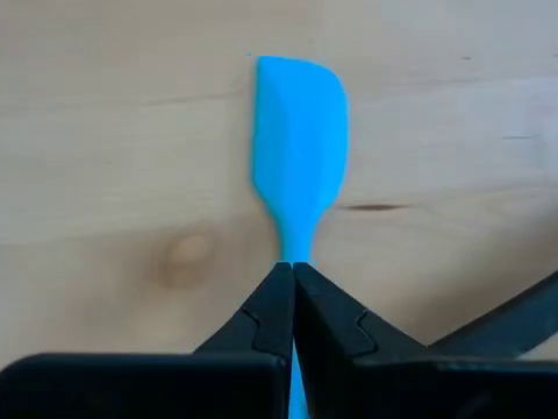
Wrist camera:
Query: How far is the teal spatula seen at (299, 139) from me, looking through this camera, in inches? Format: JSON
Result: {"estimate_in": 6.2}
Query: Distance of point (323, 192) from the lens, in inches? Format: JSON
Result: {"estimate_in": 6.3}
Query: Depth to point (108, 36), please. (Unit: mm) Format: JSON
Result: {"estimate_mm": 141}
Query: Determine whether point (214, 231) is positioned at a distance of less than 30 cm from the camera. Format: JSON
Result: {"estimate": true}
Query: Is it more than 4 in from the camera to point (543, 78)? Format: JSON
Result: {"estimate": true}
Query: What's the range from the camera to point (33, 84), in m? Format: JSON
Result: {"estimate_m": 0.135}
